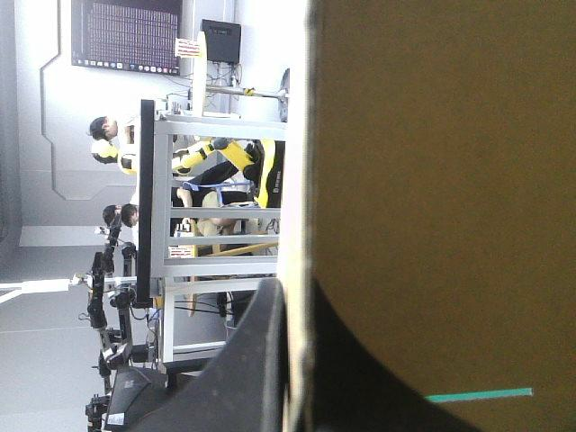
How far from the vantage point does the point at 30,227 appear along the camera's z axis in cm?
467.9

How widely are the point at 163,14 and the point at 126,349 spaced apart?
354.1 centimetres

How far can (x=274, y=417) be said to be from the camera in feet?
0.209

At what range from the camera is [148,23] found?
14.365ft

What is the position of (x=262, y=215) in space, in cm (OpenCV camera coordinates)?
(-12.4, 12.2, 248.5)

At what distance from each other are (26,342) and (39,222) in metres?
1.624

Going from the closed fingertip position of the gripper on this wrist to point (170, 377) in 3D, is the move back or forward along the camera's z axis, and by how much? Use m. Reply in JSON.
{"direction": "forward", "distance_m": 1.351}

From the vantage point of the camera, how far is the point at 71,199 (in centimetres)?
470.1

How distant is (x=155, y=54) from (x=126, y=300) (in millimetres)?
3265

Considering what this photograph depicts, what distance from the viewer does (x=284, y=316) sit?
0.327 feet

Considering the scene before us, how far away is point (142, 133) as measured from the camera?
143.9cm

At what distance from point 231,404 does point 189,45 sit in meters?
2.833

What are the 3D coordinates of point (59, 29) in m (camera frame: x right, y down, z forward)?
(-2.093, -1.537, 4.195)

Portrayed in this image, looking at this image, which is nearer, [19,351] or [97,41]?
[19,351]

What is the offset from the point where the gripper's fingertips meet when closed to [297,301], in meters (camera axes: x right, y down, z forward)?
(0.001, -0.008, -0.022)

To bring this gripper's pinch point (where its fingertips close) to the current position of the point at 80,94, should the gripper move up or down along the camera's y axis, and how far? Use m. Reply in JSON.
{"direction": "up", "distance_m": 1.012}

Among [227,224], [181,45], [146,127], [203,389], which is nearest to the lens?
[203,389]

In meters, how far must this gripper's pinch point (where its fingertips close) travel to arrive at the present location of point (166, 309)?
1.769

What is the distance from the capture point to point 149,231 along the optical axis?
1.543m

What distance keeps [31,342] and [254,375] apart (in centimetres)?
401.3

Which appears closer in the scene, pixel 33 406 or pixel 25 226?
pixel 33 406

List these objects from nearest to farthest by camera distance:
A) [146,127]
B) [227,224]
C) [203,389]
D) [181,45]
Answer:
[203,389] → [146,127] → [181,45] → [227,224]

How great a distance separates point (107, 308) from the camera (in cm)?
195.4

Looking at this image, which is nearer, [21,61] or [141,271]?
[141,271]

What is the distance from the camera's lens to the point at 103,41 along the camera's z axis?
431.0 centimetres

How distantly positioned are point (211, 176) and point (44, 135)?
77.84 inches

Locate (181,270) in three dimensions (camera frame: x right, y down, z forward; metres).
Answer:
(-0.391, 0.292, 1.691)
